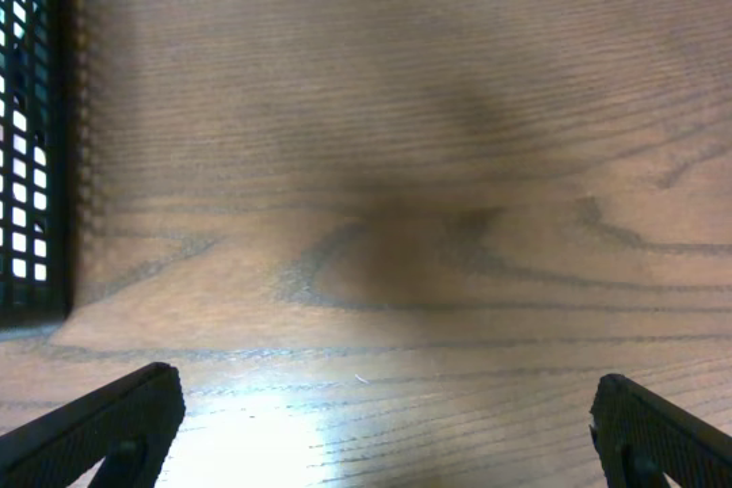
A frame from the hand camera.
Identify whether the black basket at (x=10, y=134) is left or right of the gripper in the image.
Hmm, left.
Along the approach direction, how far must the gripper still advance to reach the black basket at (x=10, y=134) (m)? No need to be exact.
0.14 m more.
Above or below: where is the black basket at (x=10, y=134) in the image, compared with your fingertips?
In the image, the black basket at (x=10, y=134) is above the fingertips.
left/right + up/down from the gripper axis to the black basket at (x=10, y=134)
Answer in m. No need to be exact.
Move 0.18 m left and 0.03 m up.
